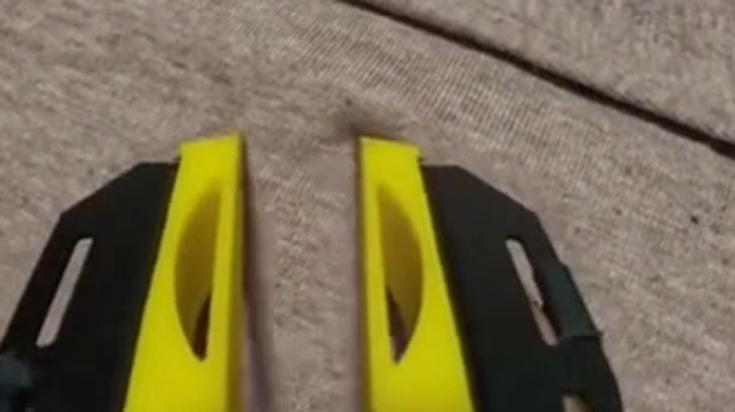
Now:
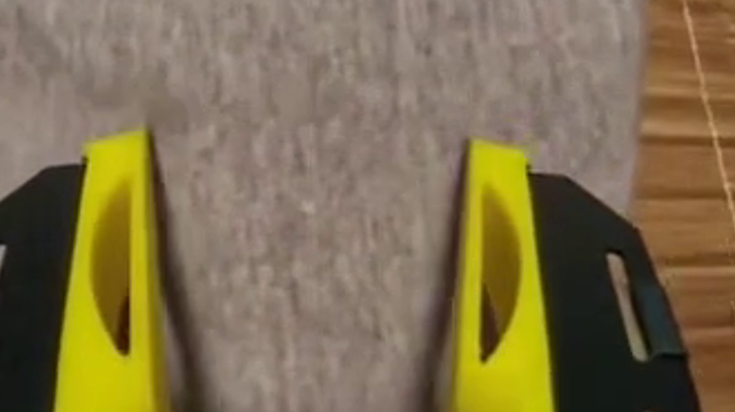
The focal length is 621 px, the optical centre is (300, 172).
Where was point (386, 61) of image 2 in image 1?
out of view
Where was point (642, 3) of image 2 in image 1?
out of view
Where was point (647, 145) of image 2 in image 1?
out of view
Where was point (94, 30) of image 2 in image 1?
out of view
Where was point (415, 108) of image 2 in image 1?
out of view
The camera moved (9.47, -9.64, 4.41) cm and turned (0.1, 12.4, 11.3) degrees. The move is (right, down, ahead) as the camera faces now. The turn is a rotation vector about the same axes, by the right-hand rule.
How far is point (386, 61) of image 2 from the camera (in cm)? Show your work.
In image 1: out of view, so can't triangulate
Estimated depth ~ 18.2 cm
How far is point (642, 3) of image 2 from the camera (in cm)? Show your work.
In image 1: out of view, so can't triangulate
Estimated depth ~ 18.5 cm
